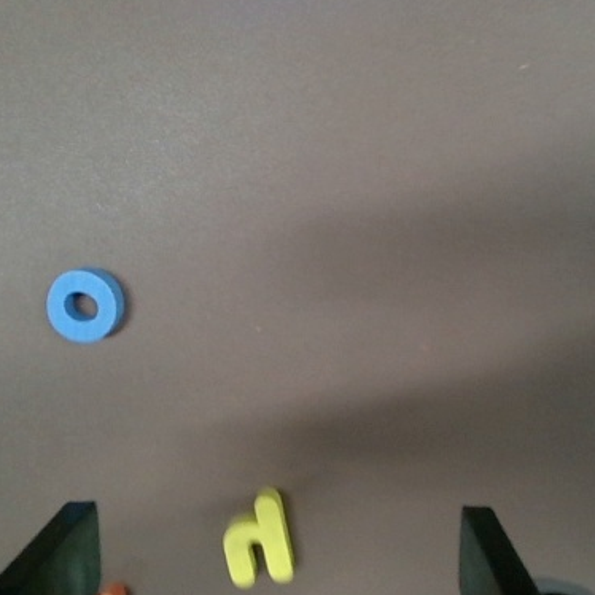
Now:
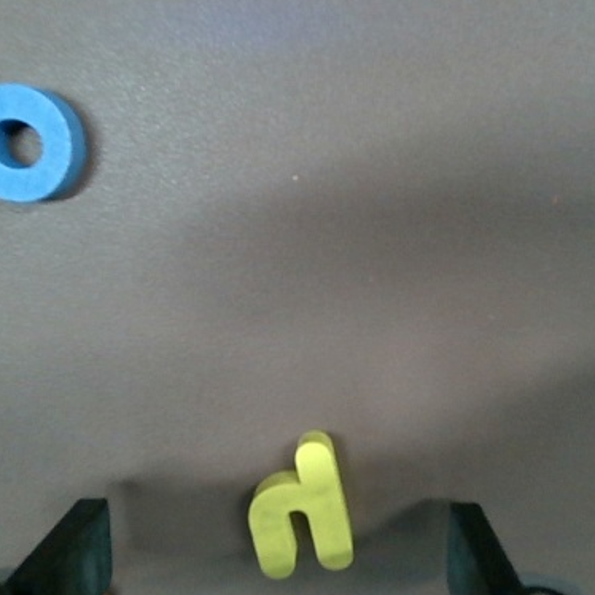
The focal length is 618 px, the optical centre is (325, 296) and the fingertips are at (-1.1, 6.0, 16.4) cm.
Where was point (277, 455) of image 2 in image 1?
[243, 503]
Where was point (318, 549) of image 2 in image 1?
[270, 569]
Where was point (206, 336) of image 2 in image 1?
[197, 423]
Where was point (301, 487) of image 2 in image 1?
[258, 525]
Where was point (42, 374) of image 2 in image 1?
[88, 448]
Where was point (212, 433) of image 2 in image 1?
[199, 487]
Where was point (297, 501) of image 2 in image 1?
[255, 535]
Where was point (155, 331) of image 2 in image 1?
[164, 420]
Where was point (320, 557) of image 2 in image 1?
[272, 575]
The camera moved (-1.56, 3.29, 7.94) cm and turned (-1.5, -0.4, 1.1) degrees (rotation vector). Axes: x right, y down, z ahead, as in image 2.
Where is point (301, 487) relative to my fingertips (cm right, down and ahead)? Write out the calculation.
Match in image 1: (258, 525)
Lens distortion: small
With the camera's turn undone = (258, 525) rotated by (1.5, 0.4, -1.1) degrees = (267, 508)
Parallax in x = 267 - 301 = -34 px
Pixels from centre = 267 - 325 = -58 px
Depth = (focal length * move right - pixels from centre * move ahead) / parallax = (618 * (-1.56) - (-58) * 7.94) / (-34) = (-964.08 - (-460.52)) / (-34) = -503.56 / (-34) = 14.8 cm
Right of the camera = (x - centre x) * depth / focal length = (301 - 325) * 14.8 / 618 = -0.6 cm
Down from the camera = (y - centre y) * depth / focal length = (487 - 296) * 14.8 / 618 = 4.6 cm
Offset = (right, down, depth) - fingertips = (-0.6, 4.6, 14.8) - (-1.1, 6.0, 16.4) = (0.5, -1.4, -1.6) cm
Between the fingers? maybe
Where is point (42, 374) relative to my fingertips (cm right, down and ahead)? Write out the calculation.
Match in image 1: (88, 448)
Lens distortion: small
With the camera's turn undone = (88, 448) rotated by (1.5, 0.4, -1.1) degrees = (97, 435)
Parallax in y = 435 - 374 = 61 px
Pixels from centre = 435 - 296 = 139 px
Depth = (focal length * move down - pixels from centre * move ahead) / parallax = (618 * 3.29 - 139 * 7.94) / 61 = (2033.22 - 1103.66) / 61 = 929.56 / 61 = 15.2 cm
Right of the camera = (x - centre x) * depth / focal length = (42 - 325) * 15.2 / 618 = -7.0 cm
Down from the camera = (y - centre y) * depth / focal length = (374 - 296) * 15.2 / 618 = 1.9 cm
Offset = (right, down, depth) - fingertips = (-7.0, 1.9, 15.2) - (-1.1, 6.0, 16.4) = (-5.9, -4.1, -1.2) cm
Between the fingers? no
